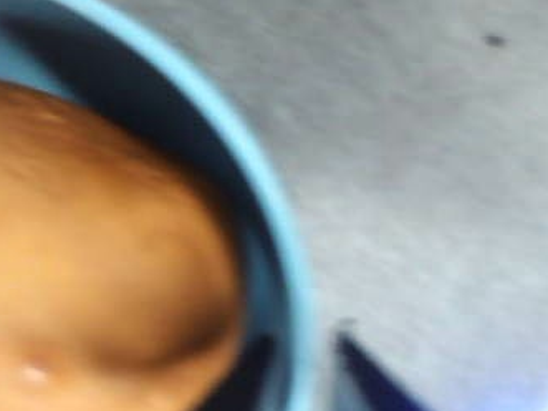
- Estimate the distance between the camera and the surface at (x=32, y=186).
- about 127 mm
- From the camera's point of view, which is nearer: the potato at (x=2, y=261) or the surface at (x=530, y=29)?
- the potato at (x=2, y=261)
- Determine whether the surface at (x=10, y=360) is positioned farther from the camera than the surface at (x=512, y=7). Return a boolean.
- false
